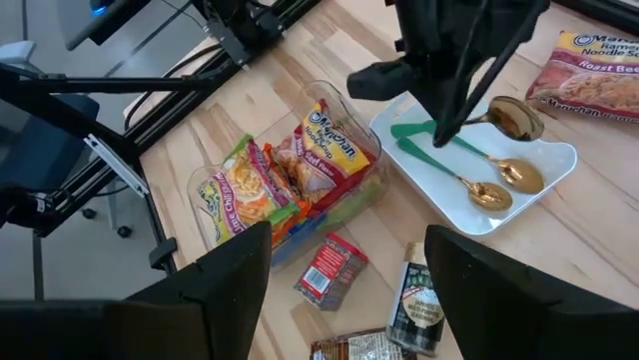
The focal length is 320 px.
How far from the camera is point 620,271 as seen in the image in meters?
0.333

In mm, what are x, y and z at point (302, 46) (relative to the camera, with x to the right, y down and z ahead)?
(-35, -270, 649)

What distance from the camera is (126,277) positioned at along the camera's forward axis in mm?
1706

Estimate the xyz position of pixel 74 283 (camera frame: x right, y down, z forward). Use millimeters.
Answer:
(-1400, 582, 1837)

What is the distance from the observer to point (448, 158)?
0.441 m

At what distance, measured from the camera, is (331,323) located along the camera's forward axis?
0.420m

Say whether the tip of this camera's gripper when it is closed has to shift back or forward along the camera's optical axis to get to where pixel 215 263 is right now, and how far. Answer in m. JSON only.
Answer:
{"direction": "back", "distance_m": 0.036}

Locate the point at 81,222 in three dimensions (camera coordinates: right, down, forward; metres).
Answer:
(-1.496, 0.258, 2.022)

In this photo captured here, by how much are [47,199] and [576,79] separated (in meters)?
0.983

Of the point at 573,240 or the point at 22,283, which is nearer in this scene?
the point at 573,240

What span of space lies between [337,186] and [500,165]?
0.671 feet

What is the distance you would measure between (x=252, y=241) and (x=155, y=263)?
560 millimetres

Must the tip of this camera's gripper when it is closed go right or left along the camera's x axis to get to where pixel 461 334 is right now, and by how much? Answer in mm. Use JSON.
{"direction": "right", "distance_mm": 26}

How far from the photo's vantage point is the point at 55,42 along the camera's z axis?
3191 mm

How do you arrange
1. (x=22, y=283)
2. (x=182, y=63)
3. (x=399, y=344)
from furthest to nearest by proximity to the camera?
(x=22, y=283) > (x=182, y=63) > (x=399, y=344)

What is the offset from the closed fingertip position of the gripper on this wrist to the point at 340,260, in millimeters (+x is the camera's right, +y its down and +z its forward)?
(14, 74, 272)

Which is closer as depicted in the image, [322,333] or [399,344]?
[399,344]

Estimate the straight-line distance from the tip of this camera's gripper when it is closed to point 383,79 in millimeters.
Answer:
180

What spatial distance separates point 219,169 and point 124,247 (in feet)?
5.569

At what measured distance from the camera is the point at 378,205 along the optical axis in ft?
1.508

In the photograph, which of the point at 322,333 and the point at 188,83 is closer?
the point at 322,333

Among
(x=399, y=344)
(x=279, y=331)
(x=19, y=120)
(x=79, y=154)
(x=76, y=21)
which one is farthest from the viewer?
(x=19, y=120)

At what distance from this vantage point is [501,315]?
0.223 ft

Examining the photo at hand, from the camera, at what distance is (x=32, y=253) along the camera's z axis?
2092 millimetres

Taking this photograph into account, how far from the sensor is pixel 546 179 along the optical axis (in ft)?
1.235

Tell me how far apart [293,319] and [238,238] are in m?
0.392

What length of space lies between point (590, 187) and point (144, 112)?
825 mm
